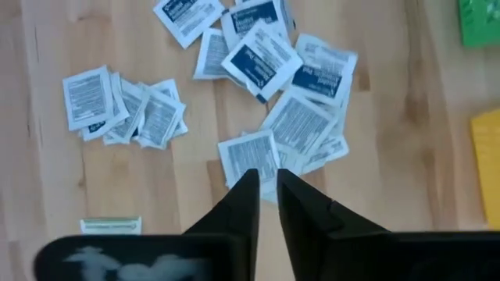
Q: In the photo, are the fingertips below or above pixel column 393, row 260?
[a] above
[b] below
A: a
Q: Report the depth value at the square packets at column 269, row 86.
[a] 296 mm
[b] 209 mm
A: b
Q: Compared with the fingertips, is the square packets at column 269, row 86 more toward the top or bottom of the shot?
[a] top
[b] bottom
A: a
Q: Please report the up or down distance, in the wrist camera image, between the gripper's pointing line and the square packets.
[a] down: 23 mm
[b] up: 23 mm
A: b
